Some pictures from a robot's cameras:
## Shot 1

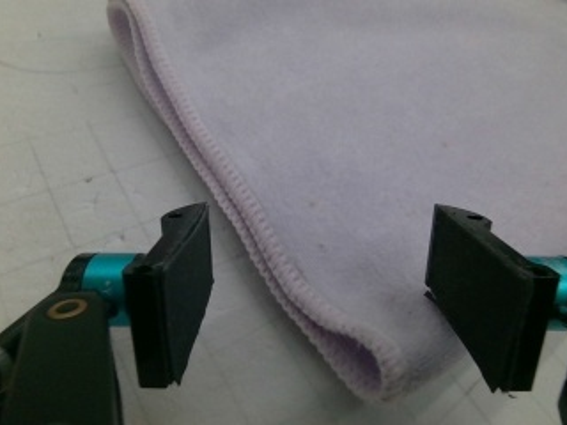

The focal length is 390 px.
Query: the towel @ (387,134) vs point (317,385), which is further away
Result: towel @ (387,134)
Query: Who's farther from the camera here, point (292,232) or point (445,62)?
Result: point (445,62)
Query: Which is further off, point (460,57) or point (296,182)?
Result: point (460,57)
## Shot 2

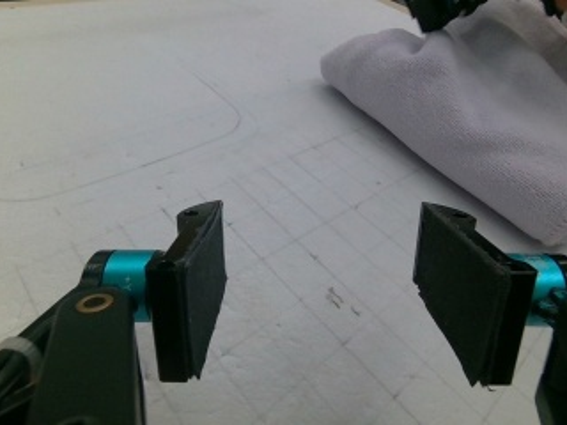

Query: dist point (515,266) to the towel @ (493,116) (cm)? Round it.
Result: 17
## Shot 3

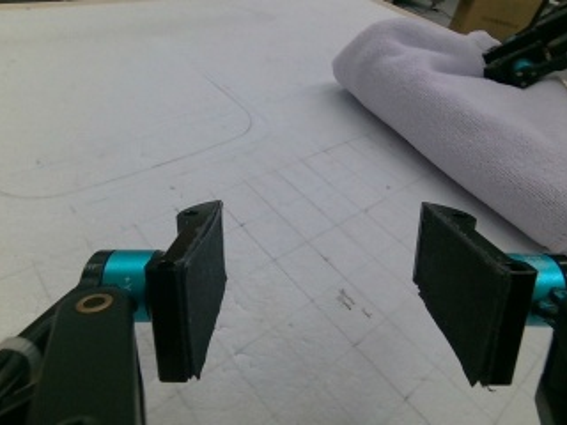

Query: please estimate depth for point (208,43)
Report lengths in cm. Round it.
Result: 32
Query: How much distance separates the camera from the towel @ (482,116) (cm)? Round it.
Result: 21
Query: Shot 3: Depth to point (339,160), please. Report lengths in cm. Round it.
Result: 23
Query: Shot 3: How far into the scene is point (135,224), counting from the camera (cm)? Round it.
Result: 17
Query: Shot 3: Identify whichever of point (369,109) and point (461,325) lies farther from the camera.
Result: point (369,109)
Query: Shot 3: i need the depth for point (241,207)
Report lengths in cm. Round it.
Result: 18
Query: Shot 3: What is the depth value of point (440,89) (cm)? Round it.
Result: 23
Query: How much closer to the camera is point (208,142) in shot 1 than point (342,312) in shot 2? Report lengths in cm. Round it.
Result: 4
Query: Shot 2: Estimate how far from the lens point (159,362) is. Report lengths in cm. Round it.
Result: 7
